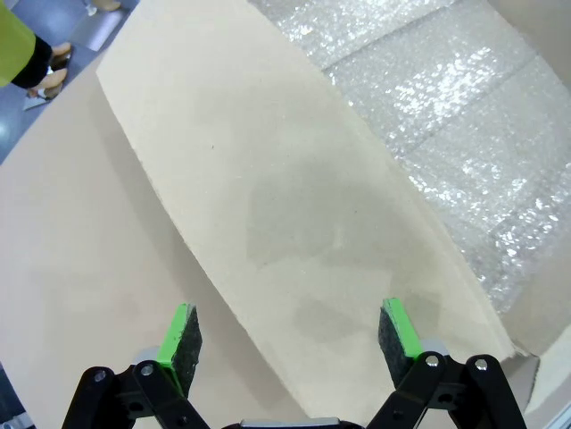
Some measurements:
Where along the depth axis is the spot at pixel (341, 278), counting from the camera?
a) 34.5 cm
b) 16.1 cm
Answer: b) 16.1 cm
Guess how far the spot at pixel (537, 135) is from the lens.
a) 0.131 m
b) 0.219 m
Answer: b) 0.219 m
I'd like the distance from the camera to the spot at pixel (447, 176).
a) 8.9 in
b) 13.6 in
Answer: a) 8.9 in
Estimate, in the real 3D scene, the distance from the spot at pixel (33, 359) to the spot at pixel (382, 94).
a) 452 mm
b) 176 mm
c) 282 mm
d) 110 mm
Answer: a) 452 mm
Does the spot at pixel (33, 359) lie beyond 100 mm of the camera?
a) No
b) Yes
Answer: b) Yes
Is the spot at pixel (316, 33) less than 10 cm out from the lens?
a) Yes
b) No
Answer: b) No
